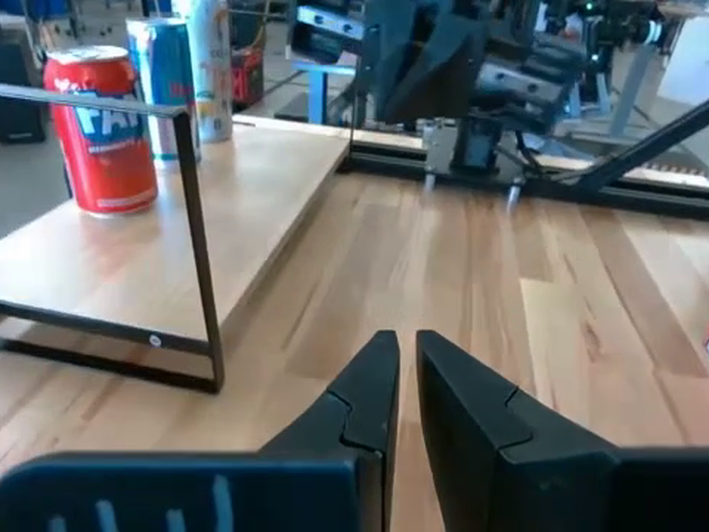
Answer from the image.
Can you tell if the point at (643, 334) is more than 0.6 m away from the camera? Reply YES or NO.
NO

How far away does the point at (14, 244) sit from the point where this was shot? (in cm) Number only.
35.5

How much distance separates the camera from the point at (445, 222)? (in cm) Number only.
53.7

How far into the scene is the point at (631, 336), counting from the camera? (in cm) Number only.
38.4

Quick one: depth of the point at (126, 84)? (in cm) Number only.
35.5

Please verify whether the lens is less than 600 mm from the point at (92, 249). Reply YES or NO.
YES

